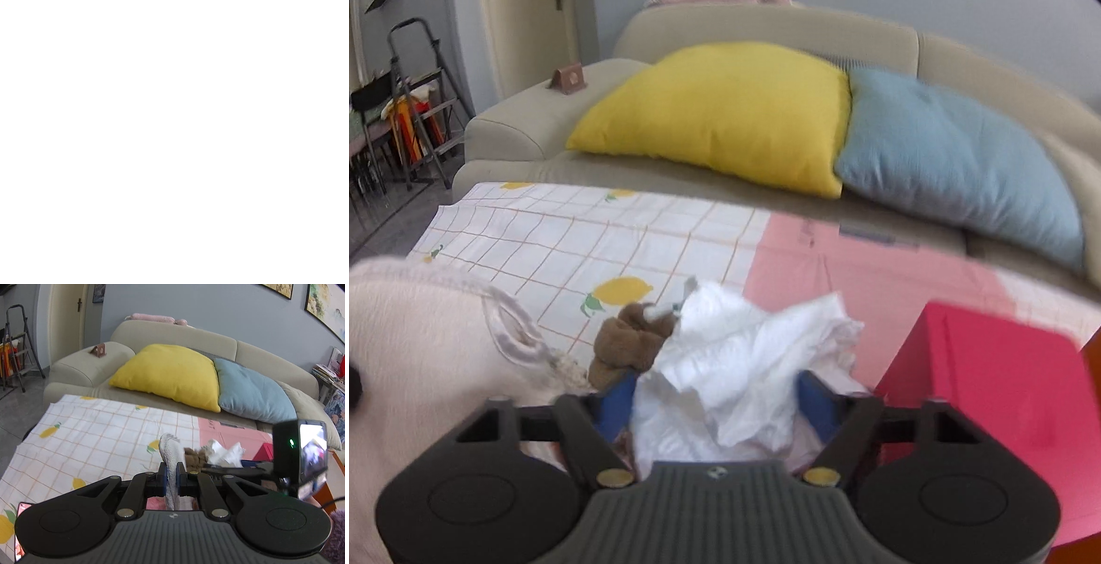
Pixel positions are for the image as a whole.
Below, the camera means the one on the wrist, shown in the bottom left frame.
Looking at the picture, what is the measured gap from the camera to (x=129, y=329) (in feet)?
3.554

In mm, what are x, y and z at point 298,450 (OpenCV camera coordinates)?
(111, 19, 110)

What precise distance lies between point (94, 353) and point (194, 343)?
726mm

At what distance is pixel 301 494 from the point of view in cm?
10.7

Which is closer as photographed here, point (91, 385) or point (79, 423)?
point (79, 423)

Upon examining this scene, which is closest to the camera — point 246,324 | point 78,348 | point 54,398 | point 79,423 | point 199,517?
point 199,517

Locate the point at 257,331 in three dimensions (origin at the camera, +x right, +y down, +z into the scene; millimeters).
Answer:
(739, -853, 1098)

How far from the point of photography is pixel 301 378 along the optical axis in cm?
108.4

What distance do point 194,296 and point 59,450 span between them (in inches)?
56.13

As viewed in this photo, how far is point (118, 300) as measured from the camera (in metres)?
1.074

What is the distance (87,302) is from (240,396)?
291.4cm

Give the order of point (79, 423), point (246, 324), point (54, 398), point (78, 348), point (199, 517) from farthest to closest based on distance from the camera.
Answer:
point (78, 348) → point (246, 324) → point (54, 398) → point (79, 423) → point (199, 517)

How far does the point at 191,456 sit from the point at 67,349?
9.137ft

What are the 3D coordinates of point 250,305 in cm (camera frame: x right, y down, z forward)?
(66.1, -106.7, 96.0)

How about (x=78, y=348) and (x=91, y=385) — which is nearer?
(x=91, y=385)

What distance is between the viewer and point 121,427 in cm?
45.2

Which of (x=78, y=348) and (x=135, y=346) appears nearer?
(x=135, y=346)

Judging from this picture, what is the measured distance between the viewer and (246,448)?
47.1cm

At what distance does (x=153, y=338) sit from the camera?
43.29 inches

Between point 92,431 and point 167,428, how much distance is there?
0.223 metres

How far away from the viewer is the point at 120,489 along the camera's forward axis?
3.44 inches

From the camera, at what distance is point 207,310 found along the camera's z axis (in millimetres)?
1068

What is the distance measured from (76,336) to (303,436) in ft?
10.279
